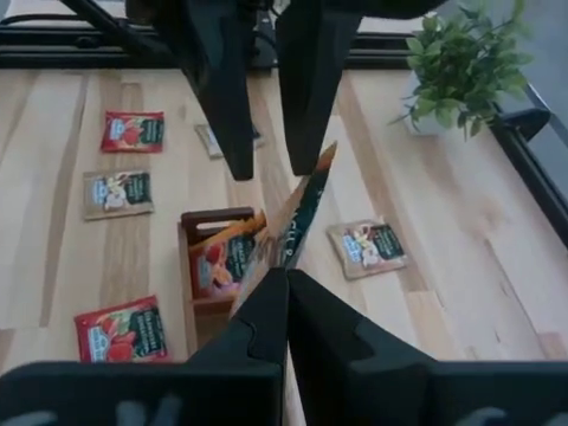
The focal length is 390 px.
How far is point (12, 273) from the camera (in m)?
0.38
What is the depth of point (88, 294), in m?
0.37
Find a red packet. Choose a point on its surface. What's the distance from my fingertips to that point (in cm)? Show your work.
Where the fingertips would meet: at (286, 281), depth ≈ 10.9 cm
Red packet: at (120, 330), depth ≈ 35.5 cm
Forward = object depth - fingertip depth = 35.5 - 10.9 = 24.6 cm
Right of the fingertips ≈ -12.9 cm
Down from the fingertips ≈ 8.8 cm
Straight-line distance = √(forward² + right² + down²) = √(24.6² + (-12.9)² + 8.8²) = 29.1 cm
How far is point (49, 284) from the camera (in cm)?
37.6
